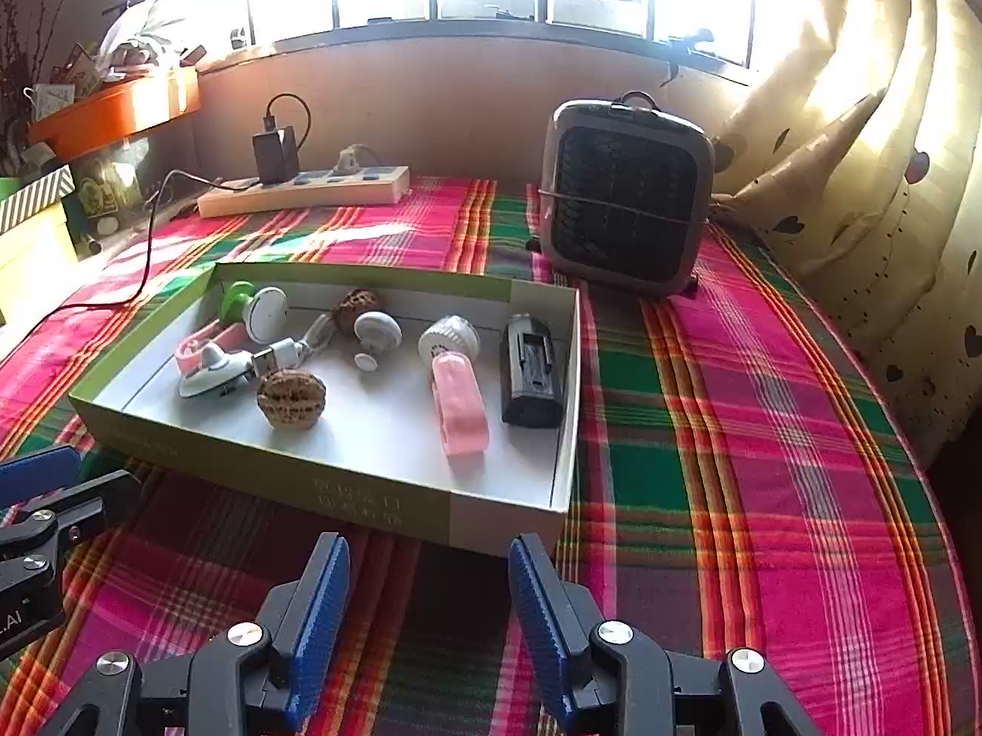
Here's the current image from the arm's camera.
To slide the pink clip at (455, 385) away from the walnut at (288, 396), which way do I push it, right or left, from the camera's view?
right
Which one, the pink clip or the walnut, is not the rightmost of the two?
the walnut
